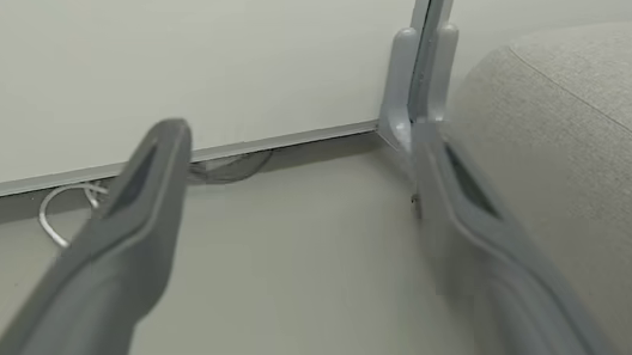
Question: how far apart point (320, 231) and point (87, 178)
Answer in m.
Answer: 0.324

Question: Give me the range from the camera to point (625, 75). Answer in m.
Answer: 0.529

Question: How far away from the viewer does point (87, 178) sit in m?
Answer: 0.786

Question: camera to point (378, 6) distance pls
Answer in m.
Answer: 0.821

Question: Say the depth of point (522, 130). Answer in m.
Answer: 0.565

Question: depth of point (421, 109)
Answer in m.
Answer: 0.976

